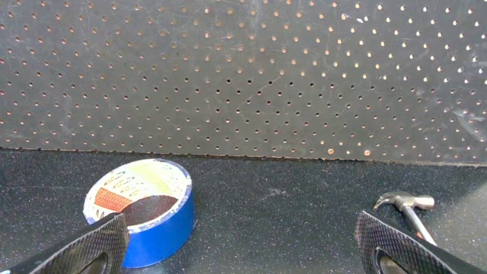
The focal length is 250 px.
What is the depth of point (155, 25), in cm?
27.9
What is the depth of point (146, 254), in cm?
20.7
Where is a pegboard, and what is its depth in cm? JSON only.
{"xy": [279, 78], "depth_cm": 30.2}
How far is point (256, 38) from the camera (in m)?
0.28
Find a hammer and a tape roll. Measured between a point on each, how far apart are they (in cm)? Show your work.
Hammer: at (405, 200), depth ≈ 27.1 cm
Tape roll: at (142, 190), depth ≈ 26.9 cm
Gap across the image ≈ 28.7 cm
Depth gap = 27.1 - 26.9 = 0.2 cm
Distance = √(gap across the image² + depth gap²) = √(28.7² + 0.2²) = 28.7 cm
